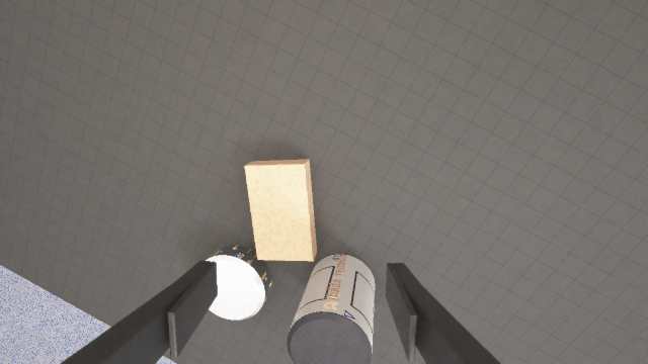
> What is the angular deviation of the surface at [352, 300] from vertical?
0 deg
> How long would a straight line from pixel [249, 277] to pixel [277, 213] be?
8 centimeters
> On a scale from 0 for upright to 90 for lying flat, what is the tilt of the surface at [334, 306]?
0 deg
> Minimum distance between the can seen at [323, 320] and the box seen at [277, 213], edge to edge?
1 centimeter
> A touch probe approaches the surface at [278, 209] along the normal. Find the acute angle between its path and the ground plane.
90 deg
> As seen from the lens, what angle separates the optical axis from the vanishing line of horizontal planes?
71 deg
